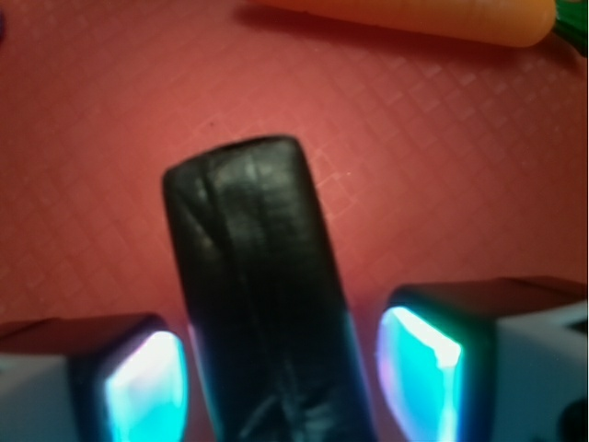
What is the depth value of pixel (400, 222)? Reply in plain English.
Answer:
Judging by eye, pixel (400, 222) is 9.0 cm from the camera.
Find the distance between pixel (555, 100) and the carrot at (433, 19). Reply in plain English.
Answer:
The straight-line distance between pixel (555, 100) and the carrot at (433, 19) is 5.7 cm.
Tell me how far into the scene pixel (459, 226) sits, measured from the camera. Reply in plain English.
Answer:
Along the camera's viewing axis, pixel (459, 226) is 9.1 cm out.
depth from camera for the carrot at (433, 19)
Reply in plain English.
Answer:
In camera coordinates, the carrot at (433, 19) has a depth of 8.1 cm.
